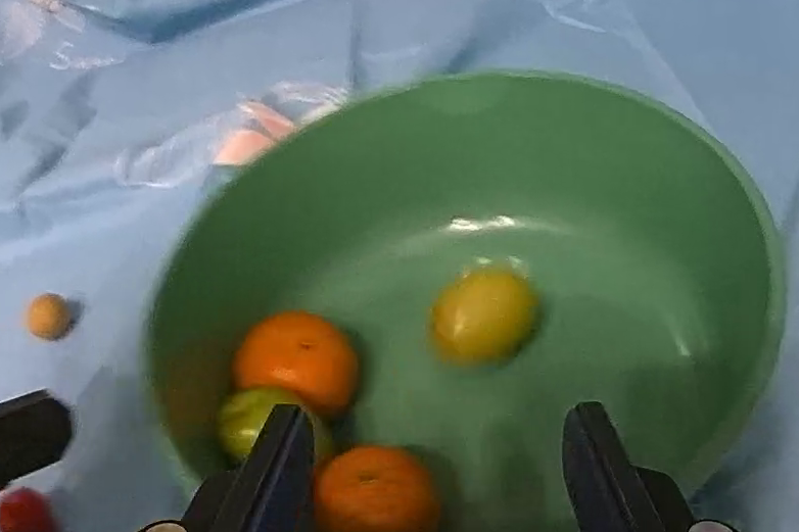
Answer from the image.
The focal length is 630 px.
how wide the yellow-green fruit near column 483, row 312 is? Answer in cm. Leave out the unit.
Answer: 4.2
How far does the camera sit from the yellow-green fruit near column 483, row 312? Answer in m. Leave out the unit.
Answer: 0.236
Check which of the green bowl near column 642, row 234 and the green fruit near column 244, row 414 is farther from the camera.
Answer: green bowl
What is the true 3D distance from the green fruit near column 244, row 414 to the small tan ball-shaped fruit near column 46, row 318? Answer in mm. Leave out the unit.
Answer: 185
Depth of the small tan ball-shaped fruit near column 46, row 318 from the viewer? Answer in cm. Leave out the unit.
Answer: 29.3
